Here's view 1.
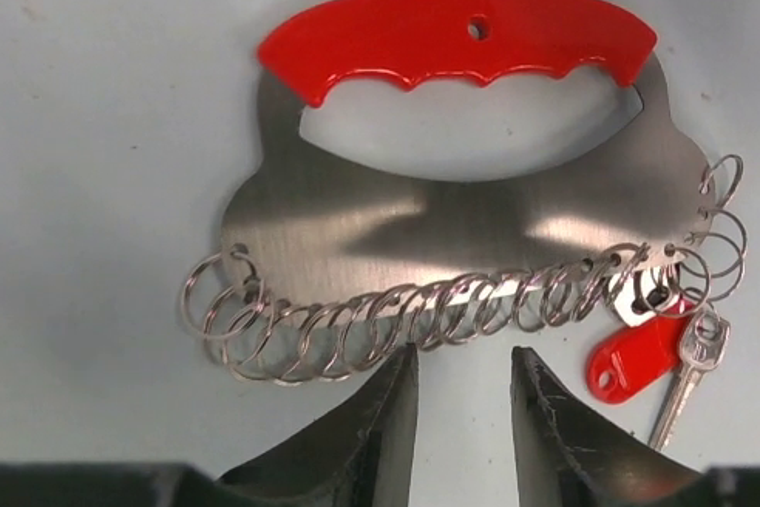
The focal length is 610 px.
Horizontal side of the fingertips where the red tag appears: right
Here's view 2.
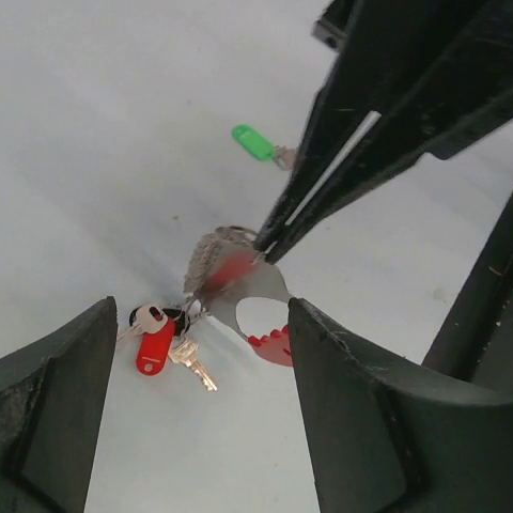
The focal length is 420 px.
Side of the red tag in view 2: left.
